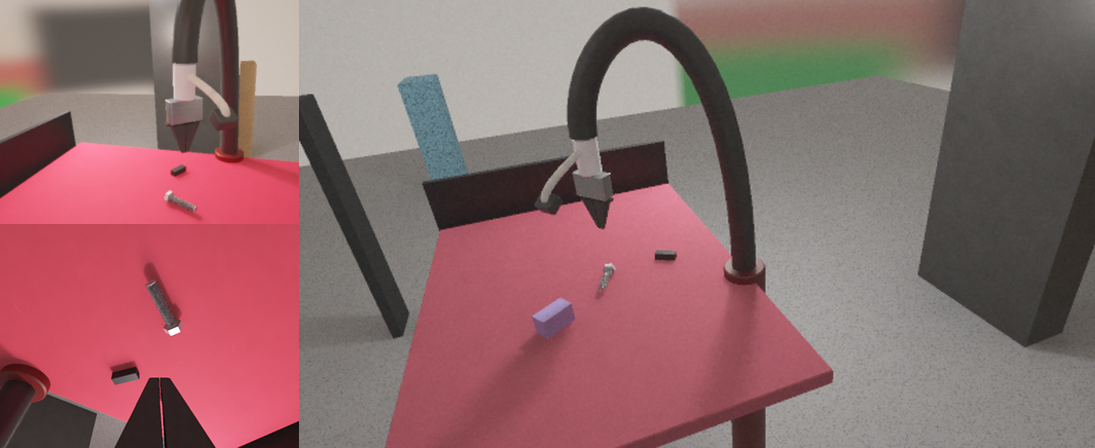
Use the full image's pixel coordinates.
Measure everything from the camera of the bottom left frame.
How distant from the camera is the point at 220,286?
24.6cm

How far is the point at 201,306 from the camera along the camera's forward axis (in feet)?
0.86

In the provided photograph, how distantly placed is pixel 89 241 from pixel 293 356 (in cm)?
37.5

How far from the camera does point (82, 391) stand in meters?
0.37

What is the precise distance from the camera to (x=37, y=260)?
223mm

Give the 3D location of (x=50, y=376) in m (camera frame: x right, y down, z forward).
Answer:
(-0.187, 0.076, 0.341)

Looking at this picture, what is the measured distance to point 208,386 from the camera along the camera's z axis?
1.203ft

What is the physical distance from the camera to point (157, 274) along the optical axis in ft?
0.77

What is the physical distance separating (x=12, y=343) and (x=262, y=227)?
389 millimetres

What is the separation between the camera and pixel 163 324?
27.9 centimetres

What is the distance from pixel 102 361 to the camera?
0.32 metres

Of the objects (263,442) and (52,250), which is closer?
(52,250)

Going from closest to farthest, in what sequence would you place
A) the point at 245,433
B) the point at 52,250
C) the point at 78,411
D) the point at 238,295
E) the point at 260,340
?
the point at 52,250 < the point at 238,295 < the point at 260,340 < the point at 245,433 < the point at 78,411

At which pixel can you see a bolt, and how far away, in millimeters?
[163, 308], 243 millimeters

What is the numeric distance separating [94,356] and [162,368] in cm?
12.4

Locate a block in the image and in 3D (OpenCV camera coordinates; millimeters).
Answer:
(125, 376), at (-42, 71, 321)

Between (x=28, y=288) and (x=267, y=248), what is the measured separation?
309 mm

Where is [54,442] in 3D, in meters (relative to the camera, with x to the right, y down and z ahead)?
(-0.720, 0.809, 1.372)

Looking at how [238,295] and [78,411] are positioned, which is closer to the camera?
[238,295]
